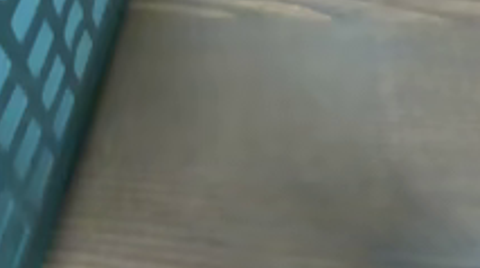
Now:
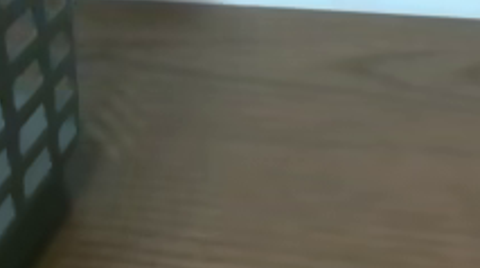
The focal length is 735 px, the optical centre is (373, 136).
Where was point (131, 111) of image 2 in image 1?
out of view
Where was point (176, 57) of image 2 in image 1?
out of view
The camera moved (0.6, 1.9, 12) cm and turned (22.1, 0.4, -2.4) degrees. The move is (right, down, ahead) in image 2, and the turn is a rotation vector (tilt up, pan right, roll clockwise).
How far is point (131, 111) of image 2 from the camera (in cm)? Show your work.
In image 1: out of view, so can't triangulate
Depth: about 46.2 cm
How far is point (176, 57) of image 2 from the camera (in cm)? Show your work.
In image 1: out of view, so can't triangulate
Depth: about 52.8 cm
